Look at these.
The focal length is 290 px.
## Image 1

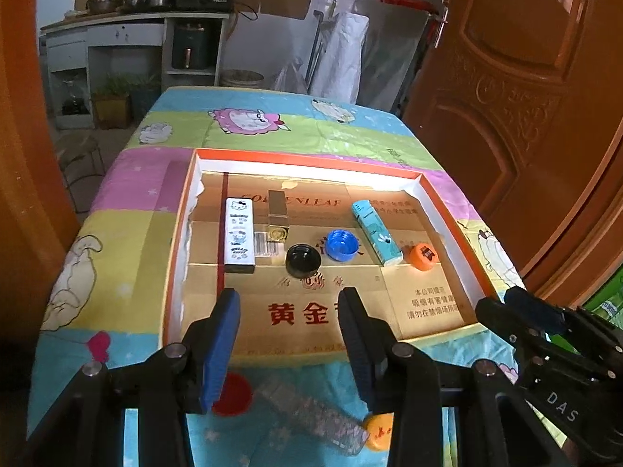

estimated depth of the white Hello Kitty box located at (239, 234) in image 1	25 cm
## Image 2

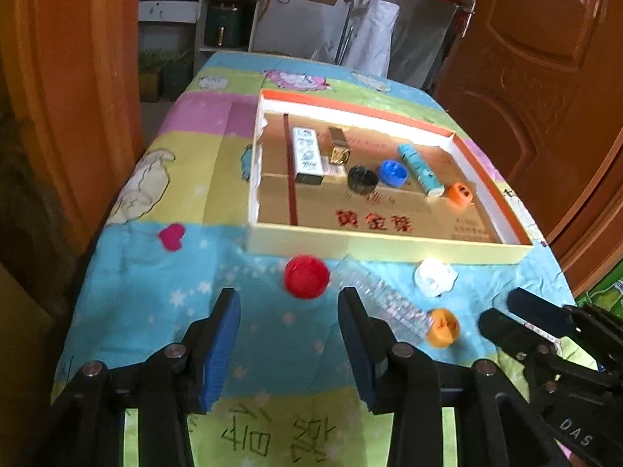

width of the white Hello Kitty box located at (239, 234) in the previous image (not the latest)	3 cm
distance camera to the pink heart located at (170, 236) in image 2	20 cm
